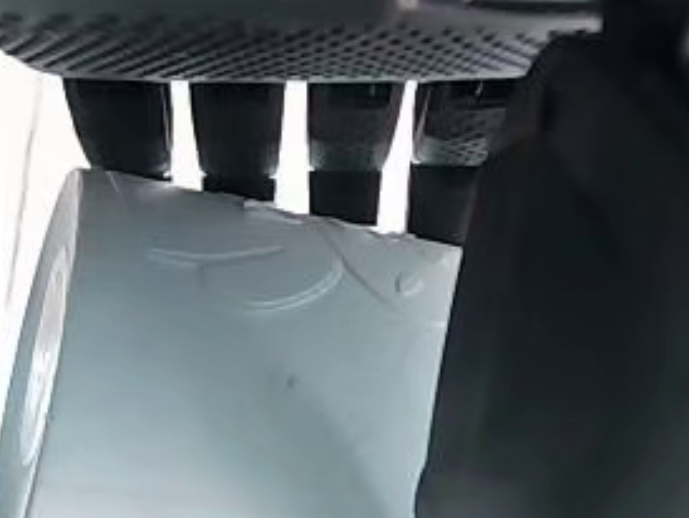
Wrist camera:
What's the depth of the cup at (x=220, y=426) in this frame, in centimetres? Format: JSON
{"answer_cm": 8.7}
For this image, determine the depth of point (x=408, y=398). Report lengths in centimetres. Format: JSON
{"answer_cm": 9.4}
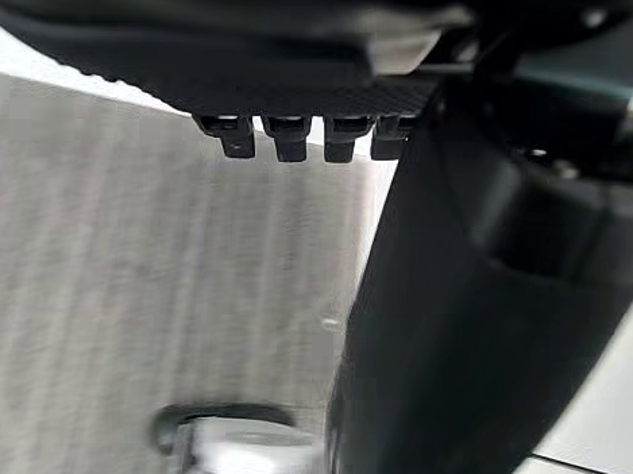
What's the depth of the floor at (x=61, y=288) in this frame, in centimetres? Format: JSON
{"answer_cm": 53.9}
For this image, determine the depth of point (x=316, y=284). Report lengths in centimetres. Format: JSON
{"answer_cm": 64.4}
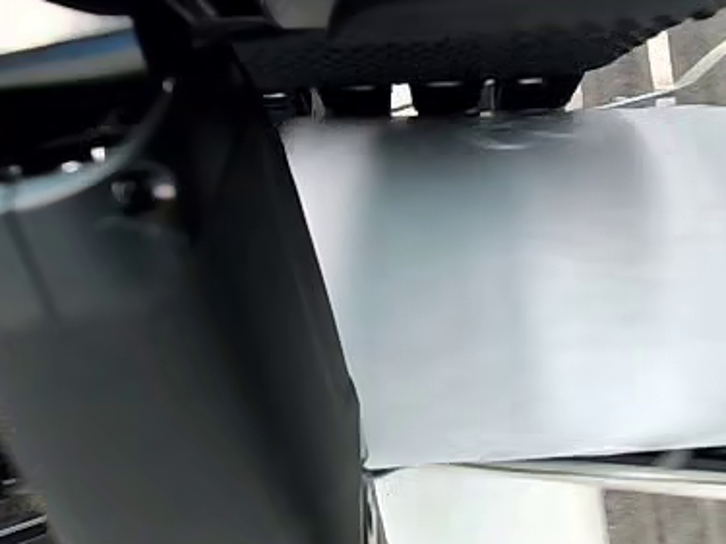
What's the depth of point (x=4, y=167) in this frame, in centimetres? Format: JSON
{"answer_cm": 4.9}
For this image, determine the depth of point (x=457, y=453). Report lengths in centimetres. Format: JSON
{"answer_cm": 9.9}
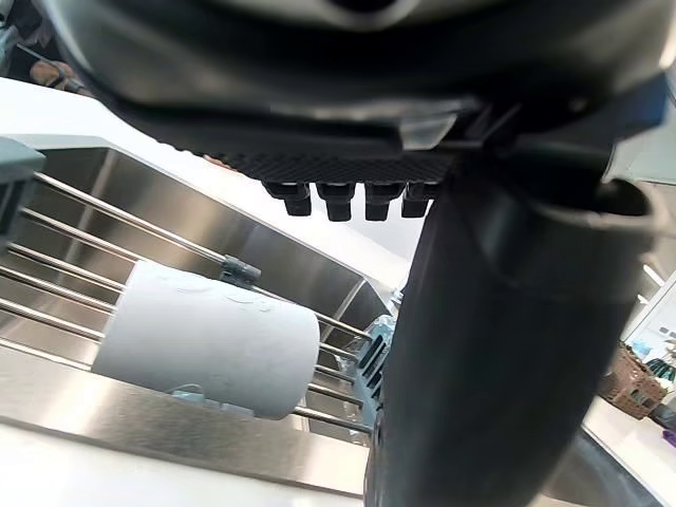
What's the depth of point (x=269, y=466) in this frame, in centimetres? Format: JSON
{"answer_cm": 12.8}
For this image, determine the depth of point (x=334, y=100). Report lengths in centimetres. Format: JSON
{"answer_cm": 4.6}
